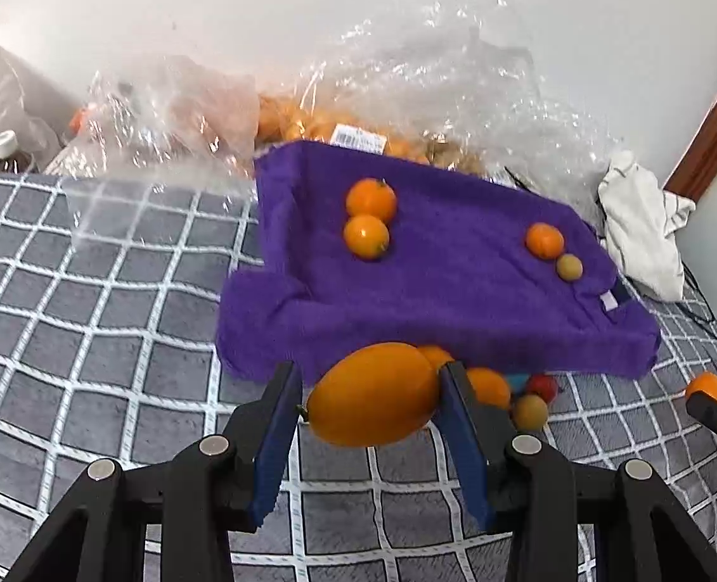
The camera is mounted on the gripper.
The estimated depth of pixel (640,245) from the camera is 38.6 centimeters.
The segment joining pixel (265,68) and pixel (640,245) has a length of 50.6 centimeters.
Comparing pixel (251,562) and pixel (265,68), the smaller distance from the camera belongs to pixel (251,562).
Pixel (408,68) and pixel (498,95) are 12.1 centimeters apart.
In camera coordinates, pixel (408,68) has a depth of 40.1 centimeters.
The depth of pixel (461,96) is 42.3 centimeters.
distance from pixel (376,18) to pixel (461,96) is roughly 14.2 centimeters
